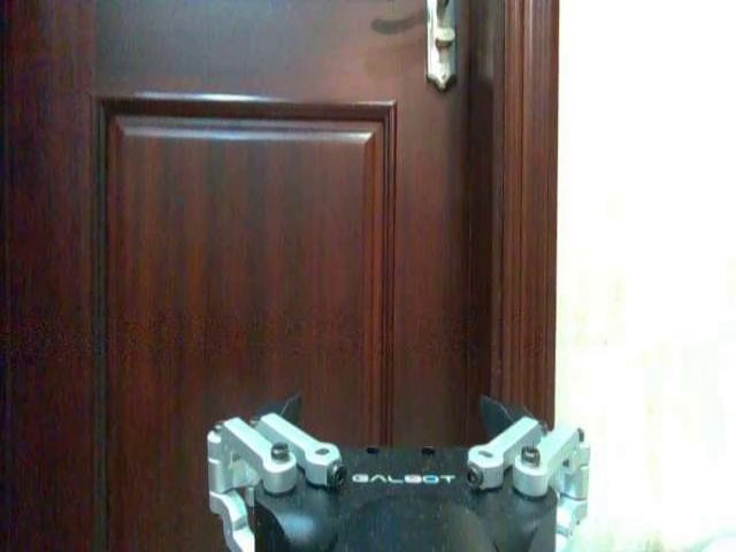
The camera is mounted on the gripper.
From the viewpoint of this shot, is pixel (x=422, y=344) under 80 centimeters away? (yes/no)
Yes
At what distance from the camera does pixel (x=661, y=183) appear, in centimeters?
It's roughly 50.2 centimeters from the lens.
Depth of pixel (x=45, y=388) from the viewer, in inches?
21.9 inches or so.
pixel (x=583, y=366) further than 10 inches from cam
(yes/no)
Yes
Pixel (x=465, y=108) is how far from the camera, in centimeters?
58.6 centimeters or so.
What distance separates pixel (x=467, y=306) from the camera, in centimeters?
Roughly 58.5 centimeters.
